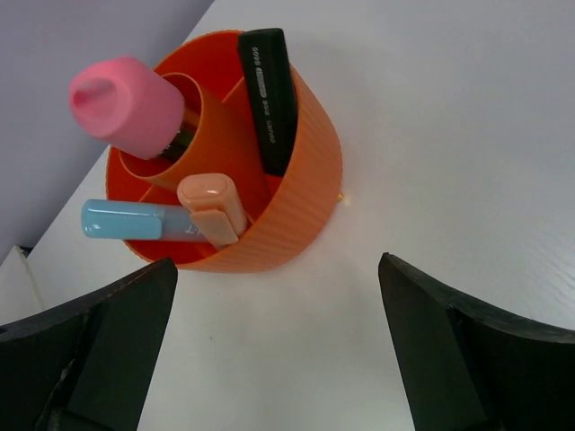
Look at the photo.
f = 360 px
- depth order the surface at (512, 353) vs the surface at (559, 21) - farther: surface at (559, 21)
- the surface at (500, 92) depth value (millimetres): 220
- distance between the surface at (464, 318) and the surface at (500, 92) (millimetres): 195
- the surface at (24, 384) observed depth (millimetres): 65
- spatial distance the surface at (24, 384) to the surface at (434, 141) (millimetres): 236
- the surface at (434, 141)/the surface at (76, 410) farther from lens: surface at (434, 141)
